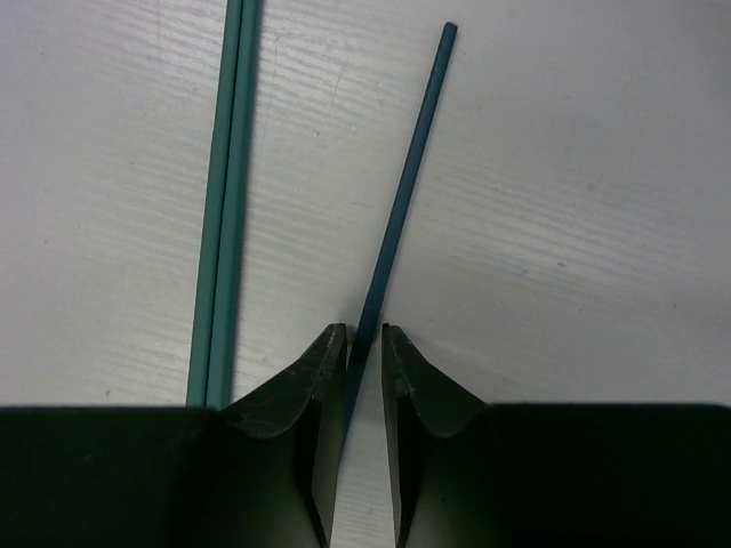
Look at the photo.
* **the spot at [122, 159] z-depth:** 14.4 cm.
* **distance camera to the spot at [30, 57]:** 13.9 cm.
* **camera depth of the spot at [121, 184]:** 14.5 cm.
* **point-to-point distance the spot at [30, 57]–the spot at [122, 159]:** 4.1 cm.
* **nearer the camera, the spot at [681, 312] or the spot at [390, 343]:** The spot at [390, 343].
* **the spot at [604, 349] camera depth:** 14.8 cm.
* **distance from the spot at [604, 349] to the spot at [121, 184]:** 16.8 cm.
